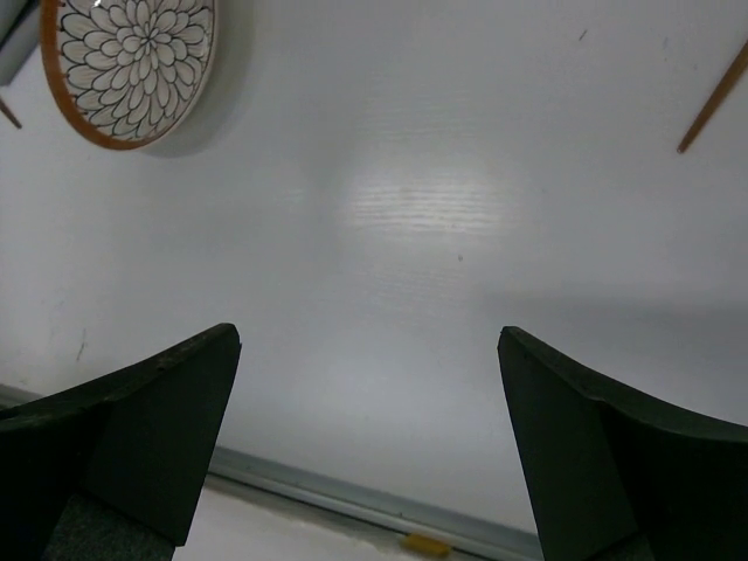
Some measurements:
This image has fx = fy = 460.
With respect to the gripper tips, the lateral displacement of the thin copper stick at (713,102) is 19.4 centimetres to the right.
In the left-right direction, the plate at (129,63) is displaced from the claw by 23.2 centimetres to the left.
